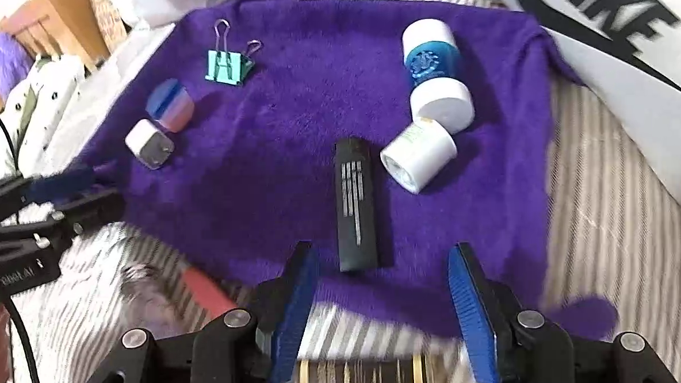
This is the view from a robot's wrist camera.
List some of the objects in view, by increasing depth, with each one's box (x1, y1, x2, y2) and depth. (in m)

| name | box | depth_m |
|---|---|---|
| black rectangular box | [335, 137, 379, 272] | 0.173 |
| red plastic object | [182, 267, 237, 319] | 0.174 |
| small white square object | [125, 119, 174, 170] | 0.225 |
| blue pink round container | [146, 78, 194, 133] | 0.235 |
| teal binder clip | [205, 18, 263, 86] | 0.267 |

